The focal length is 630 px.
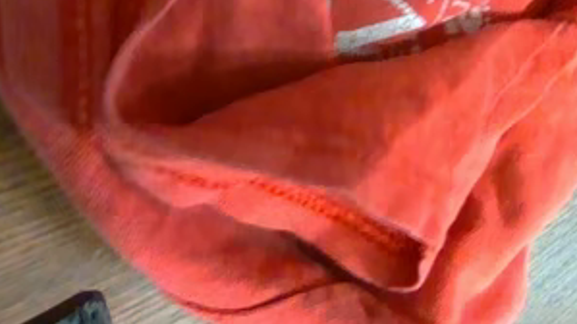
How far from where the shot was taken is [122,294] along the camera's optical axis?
0.162 metres

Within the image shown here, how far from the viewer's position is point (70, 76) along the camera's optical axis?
120 mm

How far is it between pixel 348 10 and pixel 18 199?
0.082m

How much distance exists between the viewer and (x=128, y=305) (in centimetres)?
16.4

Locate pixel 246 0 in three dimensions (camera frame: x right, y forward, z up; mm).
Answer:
(-8, 129, 33)

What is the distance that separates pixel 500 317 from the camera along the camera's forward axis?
0.619ft

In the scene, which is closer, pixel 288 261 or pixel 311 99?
pixel 311 99

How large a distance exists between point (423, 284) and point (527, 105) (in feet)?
0.207

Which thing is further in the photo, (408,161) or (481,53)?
(481,53)

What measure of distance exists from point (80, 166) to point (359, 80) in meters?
0.058

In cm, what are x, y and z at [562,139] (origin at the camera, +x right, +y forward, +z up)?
(9.5, 20.5, 0.7)

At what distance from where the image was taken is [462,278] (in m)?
0.170

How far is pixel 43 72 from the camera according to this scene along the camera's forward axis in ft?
0.400

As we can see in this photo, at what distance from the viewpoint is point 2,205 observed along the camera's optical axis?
0.147m

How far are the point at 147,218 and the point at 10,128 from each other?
0.036m

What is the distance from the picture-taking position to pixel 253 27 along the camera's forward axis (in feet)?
0.432

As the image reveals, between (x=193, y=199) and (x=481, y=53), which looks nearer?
(x=193, y=199)

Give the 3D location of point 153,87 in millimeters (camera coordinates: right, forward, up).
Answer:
(-24, 123, 14)

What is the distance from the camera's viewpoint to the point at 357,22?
0.144 metres

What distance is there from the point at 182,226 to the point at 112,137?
33mm

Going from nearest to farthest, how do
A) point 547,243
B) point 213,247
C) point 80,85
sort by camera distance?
1. point 80,85
2. point 213,247
3. point 547,243

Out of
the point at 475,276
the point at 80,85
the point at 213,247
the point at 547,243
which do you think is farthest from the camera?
the point at 547,243
